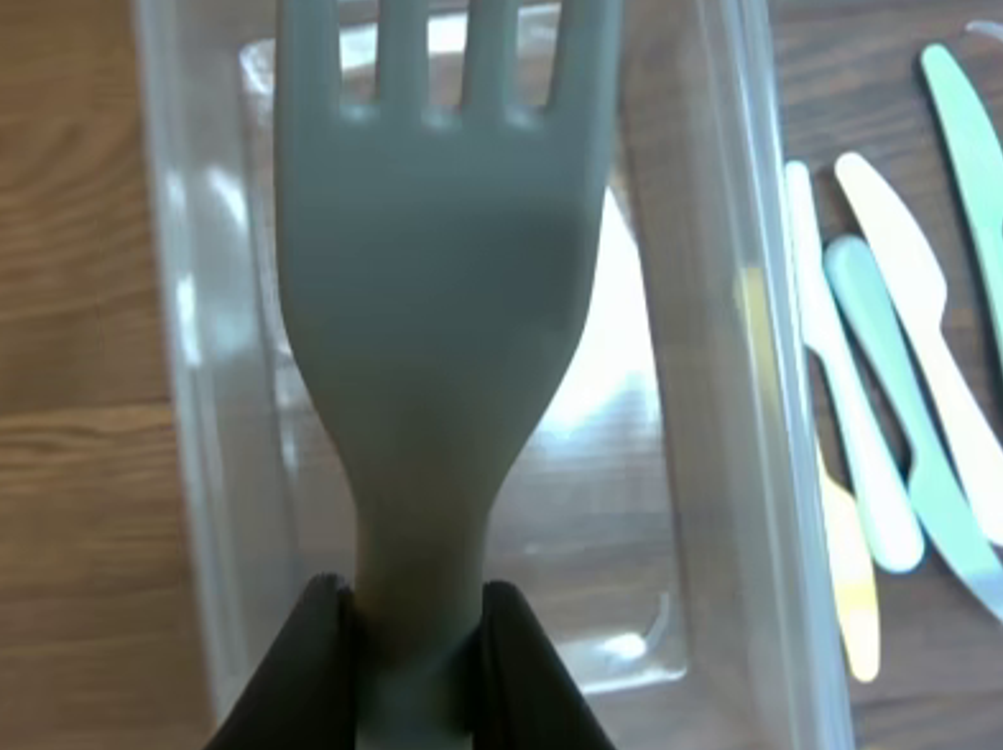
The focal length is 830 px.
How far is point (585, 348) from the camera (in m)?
0.351
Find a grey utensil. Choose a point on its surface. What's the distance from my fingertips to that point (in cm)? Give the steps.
Where the fingertips would meet: at (416, 614), depth ≈ 9.5 cm
Grey utensil: at (940, 506), depth ≈ 34.2 cm
Ahead = object depth - fingertip depth = 34.2 - 9.5 = 24.7 cm
Right of the fingertips ≈ 21.5 cm
Down from the fingertips ≈ 4.3 cm
Straight-line distance = √(ahead² + right² + down²) = √(24.7² + 21.5² + 4.3²) = 33.0 cm
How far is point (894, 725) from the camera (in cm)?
34.7
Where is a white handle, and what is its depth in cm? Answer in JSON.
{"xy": [991, 483], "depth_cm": 34.2}
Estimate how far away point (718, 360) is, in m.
0.352
